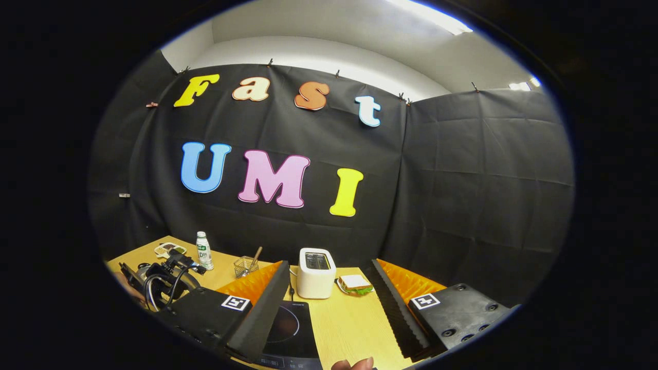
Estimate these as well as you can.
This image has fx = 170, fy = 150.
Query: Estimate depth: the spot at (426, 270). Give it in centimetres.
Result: 73.9cm
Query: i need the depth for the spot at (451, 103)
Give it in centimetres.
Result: 86.1cm
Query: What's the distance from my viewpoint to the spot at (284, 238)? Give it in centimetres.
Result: 88.9cm
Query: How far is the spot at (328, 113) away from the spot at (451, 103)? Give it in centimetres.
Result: 101.3cm
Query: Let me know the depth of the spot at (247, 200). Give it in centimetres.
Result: 84.3cm
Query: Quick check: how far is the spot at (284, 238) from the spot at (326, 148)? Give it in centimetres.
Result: 65.8cm
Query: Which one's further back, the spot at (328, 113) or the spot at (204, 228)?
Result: the spot at (328, 113)
